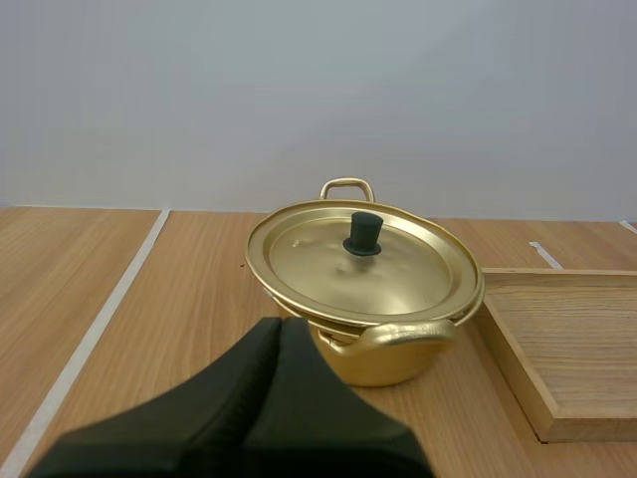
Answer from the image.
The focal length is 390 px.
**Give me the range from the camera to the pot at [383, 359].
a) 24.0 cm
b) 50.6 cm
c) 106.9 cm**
a)

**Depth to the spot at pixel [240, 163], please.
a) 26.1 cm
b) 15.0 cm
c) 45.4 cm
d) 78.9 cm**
c)

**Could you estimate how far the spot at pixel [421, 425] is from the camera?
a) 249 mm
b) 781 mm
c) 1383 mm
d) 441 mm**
a)

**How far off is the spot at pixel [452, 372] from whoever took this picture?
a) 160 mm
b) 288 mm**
b)

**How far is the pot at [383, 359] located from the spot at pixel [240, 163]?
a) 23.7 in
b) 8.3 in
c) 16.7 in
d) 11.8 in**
d)

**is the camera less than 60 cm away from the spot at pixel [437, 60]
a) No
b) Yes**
b)

